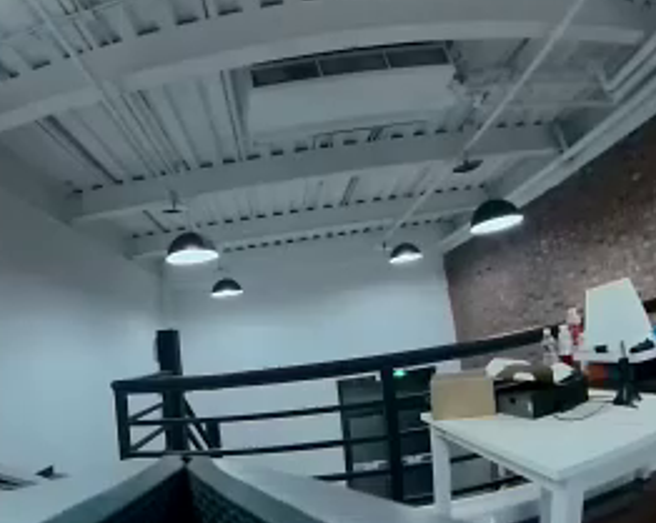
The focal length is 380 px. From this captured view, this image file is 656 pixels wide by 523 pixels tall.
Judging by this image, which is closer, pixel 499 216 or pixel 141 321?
pixel 499 216

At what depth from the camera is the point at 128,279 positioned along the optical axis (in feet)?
16.499

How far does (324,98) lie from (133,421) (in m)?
2.421

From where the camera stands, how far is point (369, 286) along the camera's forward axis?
6841mm

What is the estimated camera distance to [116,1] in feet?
5.282

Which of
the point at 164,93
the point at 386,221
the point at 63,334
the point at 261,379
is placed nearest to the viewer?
the point at 261,379

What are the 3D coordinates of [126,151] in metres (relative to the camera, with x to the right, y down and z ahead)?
(-1.839, -1.080, 3.134)

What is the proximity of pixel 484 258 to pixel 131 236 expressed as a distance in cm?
575.8

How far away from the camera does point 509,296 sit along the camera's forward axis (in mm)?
5996

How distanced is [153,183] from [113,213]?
562 millimetres

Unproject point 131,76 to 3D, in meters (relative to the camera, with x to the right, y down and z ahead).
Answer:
(-1.069, -1.108, 1.857)

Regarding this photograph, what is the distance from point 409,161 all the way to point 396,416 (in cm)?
283.0

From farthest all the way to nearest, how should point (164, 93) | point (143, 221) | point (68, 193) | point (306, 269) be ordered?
1. point (306, 269)
2. point (143, 221)
3. point (68, 193)
4. point (164, 93)

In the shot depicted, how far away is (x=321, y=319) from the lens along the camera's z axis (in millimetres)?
6594

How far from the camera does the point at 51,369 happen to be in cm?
285.1

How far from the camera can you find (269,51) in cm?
202.8

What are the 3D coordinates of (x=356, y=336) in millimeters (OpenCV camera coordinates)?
(515, 1268, 6574)

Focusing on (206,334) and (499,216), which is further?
(206,334)

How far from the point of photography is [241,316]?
6.398 meters

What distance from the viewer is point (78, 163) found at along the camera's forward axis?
10.095 feet

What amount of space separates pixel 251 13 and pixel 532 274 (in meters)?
4.963

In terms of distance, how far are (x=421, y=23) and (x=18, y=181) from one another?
3.436 m

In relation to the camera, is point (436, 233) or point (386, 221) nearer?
point (386, 221)
